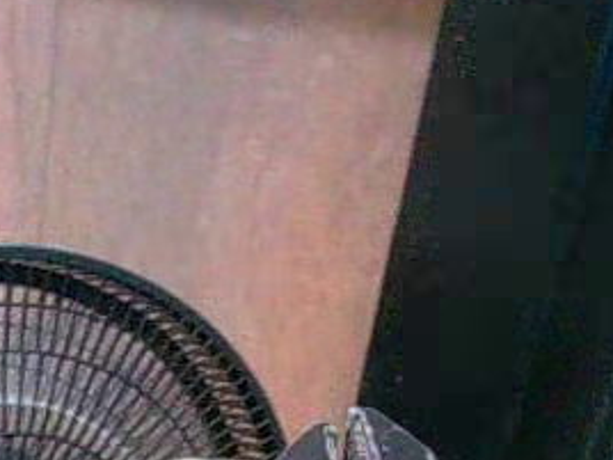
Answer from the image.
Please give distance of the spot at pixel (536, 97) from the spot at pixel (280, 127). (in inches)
9.7
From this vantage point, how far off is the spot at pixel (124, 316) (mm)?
468
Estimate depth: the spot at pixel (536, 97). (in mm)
417
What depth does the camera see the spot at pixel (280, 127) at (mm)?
636
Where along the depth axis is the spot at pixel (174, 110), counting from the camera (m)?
0.734
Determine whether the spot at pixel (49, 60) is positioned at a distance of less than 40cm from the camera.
no
